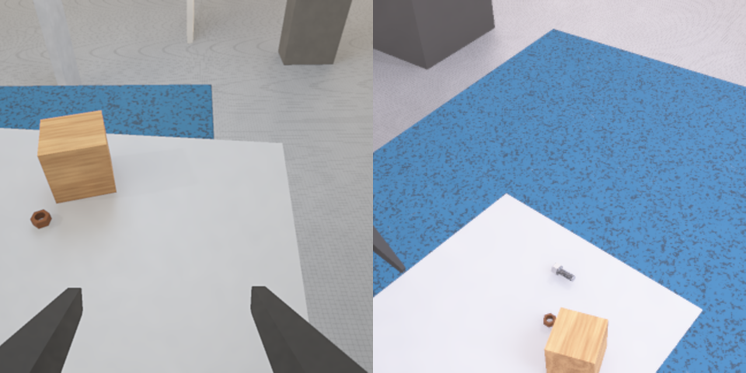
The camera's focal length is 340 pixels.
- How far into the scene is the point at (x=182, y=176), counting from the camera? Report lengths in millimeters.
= 364
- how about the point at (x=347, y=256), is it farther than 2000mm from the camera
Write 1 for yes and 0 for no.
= 0
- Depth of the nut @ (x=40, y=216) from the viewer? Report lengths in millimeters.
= 319
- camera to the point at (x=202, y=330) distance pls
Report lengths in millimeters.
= 243
